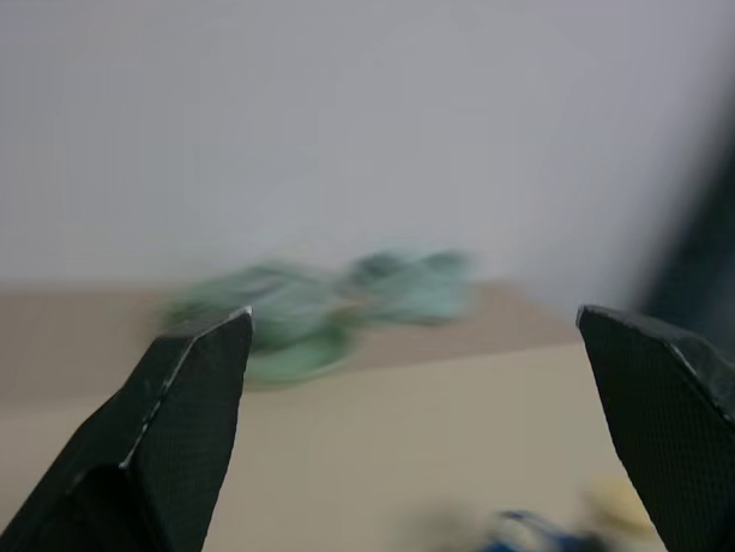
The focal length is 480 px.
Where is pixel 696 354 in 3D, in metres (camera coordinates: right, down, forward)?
(0.049, 0.012, 0.069)

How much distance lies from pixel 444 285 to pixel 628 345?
0.61m

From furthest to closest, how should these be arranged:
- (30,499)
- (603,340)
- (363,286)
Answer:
1. (363,286)
2. (603,340)
3. (30,499)

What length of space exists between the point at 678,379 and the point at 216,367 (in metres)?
0.07

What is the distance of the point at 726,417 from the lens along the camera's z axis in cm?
6.0

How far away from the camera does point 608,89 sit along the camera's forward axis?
2.539 ft

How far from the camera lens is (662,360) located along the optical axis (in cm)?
7.2

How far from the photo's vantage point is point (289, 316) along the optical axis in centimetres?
45.9

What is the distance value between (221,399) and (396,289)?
592 millimetres

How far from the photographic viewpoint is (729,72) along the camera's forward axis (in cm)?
89.0

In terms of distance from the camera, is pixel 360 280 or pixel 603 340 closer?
pixel 603 340

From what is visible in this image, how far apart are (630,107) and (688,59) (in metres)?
0.14

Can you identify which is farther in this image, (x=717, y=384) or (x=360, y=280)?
(x=360, y=280)

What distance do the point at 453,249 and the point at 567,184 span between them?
24.4cm

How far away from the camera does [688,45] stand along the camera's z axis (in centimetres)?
80.8

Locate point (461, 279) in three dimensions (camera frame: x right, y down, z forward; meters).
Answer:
(0.140, 0.006, 0.716)

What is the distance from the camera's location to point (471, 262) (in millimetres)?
768

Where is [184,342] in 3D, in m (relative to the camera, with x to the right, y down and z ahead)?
(-0.028, 0.010, 0.072)

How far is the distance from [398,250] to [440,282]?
78 millimetres

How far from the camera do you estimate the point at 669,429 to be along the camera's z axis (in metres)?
0.07

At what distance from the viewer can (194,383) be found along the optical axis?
0.07 metres

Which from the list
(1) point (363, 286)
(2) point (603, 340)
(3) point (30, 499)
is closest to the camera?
(3) point (30, 499)

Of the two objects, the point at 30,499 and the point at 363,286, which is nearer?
the point at 30,499
